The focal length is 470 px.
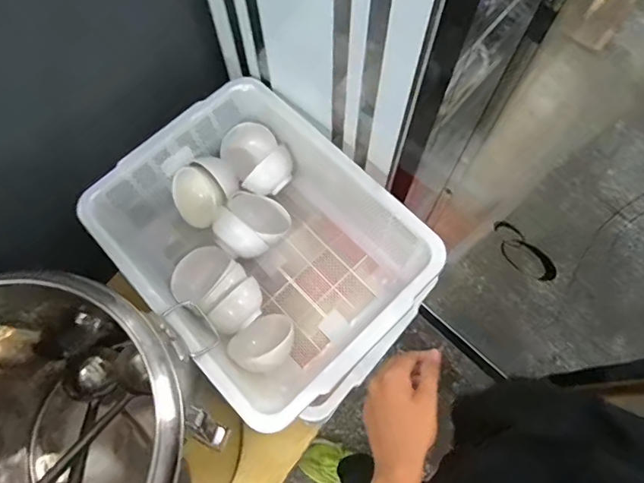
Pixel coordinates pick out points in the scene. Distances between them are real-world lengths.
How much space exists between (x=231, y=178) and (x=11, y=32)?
44.2 cm

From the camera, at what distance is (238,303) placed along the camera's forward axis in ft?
2.801

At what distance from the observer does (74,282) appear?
0.644 meters

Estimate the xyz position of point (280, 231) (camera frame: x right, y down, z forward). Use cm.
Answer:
(-8.3, -2.0, 95.5)

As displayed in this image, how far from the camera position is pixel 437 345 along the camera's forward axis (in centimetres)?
152.5

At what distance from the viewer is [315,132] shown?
878 mm

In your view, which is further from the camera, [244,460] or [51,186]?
[244,460]

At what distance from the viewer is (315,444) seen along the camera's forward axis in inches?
53.79

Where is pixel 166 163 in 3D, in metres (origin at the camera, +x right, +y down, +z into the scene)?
(-0.305, -0.153, 0.934)

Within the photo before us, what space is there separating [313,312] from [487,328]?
942 mm

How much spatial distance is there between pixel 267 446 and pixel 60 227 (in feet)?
2.104

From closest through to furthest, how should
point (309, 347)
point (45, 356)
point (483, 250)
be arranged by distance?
point (309, 347)
point (45, 356)
point (483, 250)

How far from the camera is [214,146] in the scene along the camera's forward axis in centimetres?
97.0

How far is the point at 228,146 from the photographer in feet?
3.243

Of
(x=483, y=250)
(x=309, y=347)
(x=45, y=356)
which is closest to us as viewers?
(x=309, y=347)

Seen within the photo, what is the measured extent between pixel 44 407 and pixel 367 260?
0.757 meters

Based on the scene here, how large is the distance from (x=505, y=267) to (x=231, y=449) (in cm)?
102.3

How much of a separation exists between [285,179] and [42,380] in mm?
677

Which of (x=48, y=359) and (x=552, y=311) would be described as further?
(x=552, y=311)

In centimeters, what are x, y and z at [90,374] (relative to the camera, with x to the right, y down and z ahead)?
(-48.3, 27.9, 99.2)

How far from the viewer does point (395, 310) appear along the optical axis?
0.774 metres

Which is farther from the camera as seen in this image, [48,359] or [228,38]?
[48,359]

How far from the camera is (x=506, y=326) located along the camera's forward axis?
161.7 centimetres
